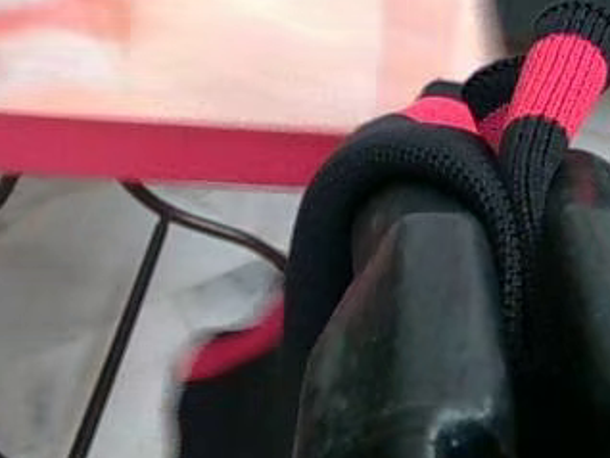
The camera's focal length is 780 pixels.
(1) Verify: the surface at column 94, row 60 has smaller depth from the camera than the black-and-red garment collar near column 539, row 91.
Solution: No
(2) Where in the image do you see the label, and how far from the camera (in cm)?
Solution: There isn't a label in this view.
